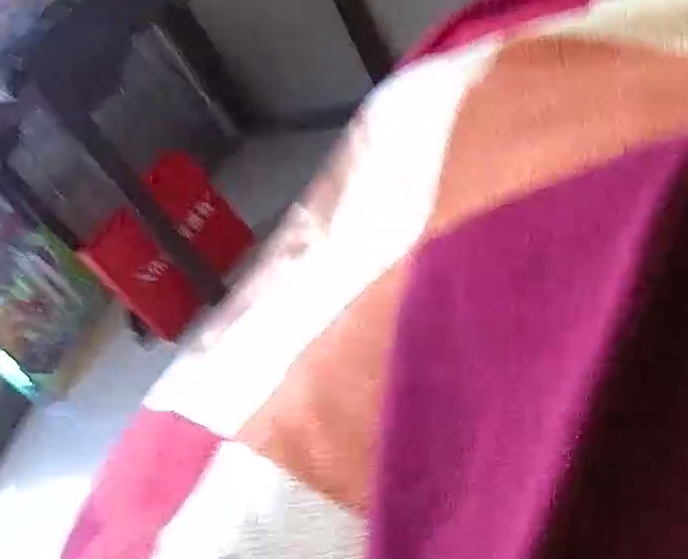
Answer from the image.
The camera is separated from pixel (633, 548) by 0.12m.
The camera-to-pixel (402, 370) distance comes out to 0.19m.
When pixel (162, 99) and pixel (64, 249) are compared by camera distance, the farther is pixel (162, 99).
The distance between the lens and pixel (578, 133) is 0.25m.
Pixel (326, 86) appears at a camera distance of 1.96m.
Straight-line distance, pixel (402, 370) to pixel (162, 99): 2.26m.
